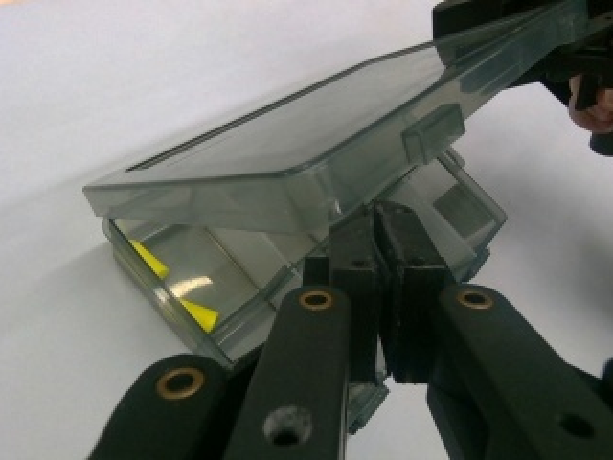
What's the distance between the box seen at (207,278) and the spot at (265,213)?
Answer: Estimated: 5.5 in.
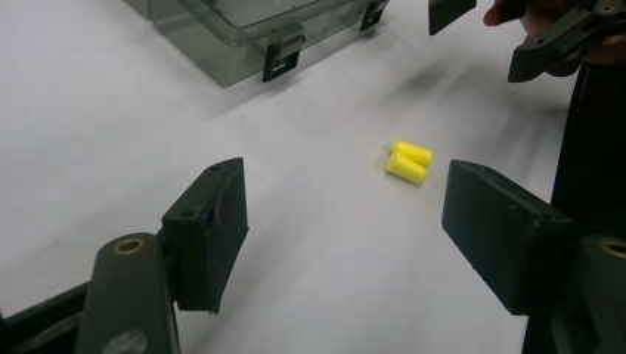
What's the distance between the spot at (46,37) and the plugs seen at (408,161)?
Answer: Estimated: 8.0 in.
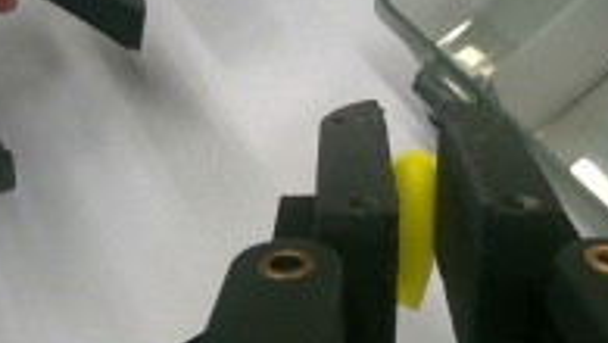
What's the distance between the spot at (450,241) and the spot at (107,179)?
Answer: Estimated: 7.8 in.
